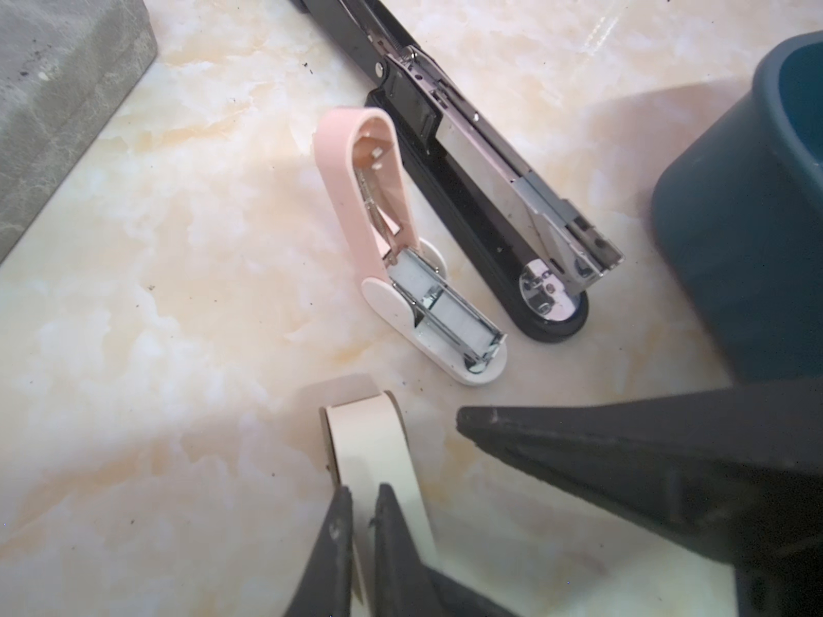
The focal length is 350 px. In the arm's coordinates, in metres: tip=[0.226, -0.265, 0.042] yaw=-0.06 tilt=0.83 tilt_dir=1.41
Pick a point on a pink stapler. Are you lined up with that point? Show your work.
Pink stapler: at (399, 264)
Where the gripper would land if lowered straight down: (345, 490)
Gap right in the picture ~ 0.018 m
Gap up in the picture ~ 0.079 m
Picture right, in the arm's axes = (cos(yaw), sin(yaw)) = (cos(-0.06), sin(-0.06)) = (0.998, -0.060)
Picture up, in the arm's axes = (-sin(yaw), cos(yaw)) = (0.060, 0.998)
Move = gap right * picture right + gap up * picture up = 0.018 * (0.998, -0.060) + 0.079 * (0.060, 0.998) = (0.023, 0.078) m
Target = tip + move = (0.226, -0.265) + (0.023, 0.078) = (0.249, -0.187) m
Distance to move = sqrt(0.023**2 + 0.078**2) = 0.081 m
Lined up (within 0.02 m)? 0.081 >= 0.02, so no
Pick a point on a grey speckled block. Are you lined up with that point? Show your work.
Grey speckled block: at (9, 78)
Where the gripper would land if lowered straight down: (345, 490)
Gap right in the picture ~ -0.136 m
Gap up in the picture ~ 0.141 m
Picture right, in the arm's axes = (cos(yaw), sin(yaw)) = (cos(-0.06), sin(-0.06)) = (0.998, -0.060)
Picture up, in the arm's axes = (-sin(yaw), cos(yaw)) = (0.060, 0.998)
Move = gap right * picture right + gap up * picture up = -0.136 * (0.998, -0.060) + 0.141 * (0.060, 0.998) = (-0.127, 0.149) m
Target = tip + move = (0.226, -0.265) + (-0.127, 0.149) = (0.099, -0.116) m
Distance to move = sqrt((-0.127)**2 + 0.149**2) = 0.196 m
Lined up (within 0.02 m)? 0.196 >= 0.02, so no
